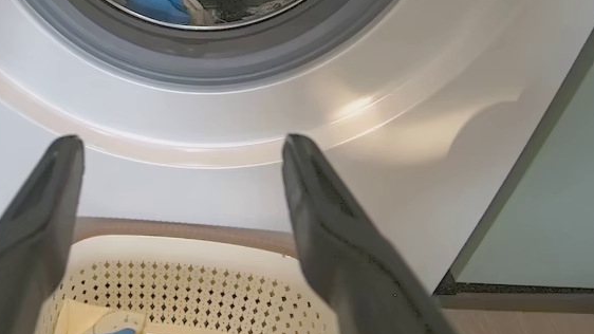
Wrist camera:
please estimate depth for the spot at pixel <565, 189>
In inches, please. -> 21.7
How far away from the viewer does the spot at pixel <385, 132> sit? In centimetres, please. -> 46.9
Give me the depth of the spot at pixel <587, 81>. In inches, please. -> 18.0
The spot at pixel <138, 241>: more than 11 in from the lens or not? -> yes
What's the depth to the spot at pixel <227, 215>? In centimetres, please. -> 52.8
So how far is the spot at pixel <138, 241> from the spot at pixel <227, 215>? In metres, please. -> 0.094
